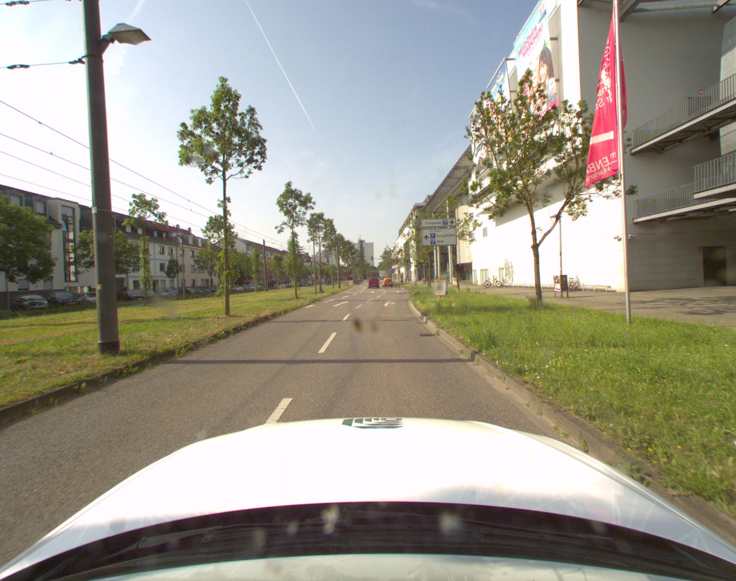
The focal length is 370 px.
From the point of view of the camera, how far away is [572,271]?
27.3m

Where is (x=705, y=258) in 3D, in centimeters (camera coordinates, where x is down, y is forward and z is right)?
(-185, 2161, 1978)

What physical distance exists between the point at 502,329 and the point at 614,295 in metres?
14.9

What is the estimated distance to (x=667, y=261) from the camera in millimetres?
21503

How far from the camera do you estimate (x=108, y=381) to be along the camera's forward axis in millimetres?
5770

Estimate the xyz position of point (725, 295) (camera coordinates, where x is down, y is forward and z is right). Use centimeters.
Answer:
(22, 1584, 1527)

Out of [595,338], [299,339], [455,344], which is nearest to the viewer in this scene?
[595,338]

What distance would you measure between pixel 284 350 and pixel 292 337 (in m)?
1.85

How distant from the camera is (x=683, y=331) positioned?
6966 millimetres

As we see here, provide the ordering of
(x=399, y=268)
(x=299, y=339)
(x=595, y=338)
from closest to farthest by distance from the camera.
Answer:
(x=595, y=338) → (x=299, y=339) → (x=399, y=268)

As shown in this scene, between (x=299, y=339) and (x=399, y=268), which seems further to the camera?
(x=399, y=268)

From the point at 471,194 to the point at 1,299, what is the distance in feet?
154

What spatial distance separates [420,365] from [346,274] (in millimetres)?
69385

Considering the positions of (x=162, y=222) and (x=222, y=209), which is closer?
(x=222, y=209)

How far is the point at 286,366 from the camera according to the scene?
6.65m

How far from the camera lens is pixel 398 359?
7.00 metres

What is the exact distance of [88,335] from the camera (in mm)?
9864

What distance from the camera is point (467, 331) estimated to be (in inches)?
311

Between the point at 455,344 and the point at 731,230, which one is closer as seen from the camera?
the point at 455,344

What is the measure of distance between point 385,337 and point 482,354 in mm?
3446

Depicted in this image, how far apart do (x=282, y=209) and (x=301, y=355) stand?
66.0 feet

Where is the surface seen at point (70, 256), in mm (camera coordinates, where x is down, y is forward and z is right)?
(-4329, 46528, -37947)

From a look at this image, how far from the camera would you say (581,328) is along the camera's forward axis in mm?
7943
